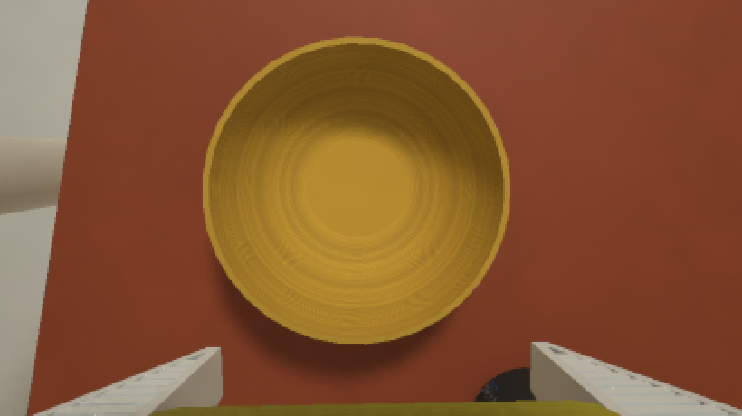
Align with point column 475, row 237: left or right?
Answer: right
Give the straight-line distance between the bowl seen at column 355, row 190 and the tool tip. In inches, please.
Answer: about 6.9 inches
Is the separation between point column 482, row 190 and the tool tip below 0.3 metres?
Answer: yes
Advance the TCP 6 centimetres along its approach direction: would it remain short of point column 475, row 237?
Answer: yes
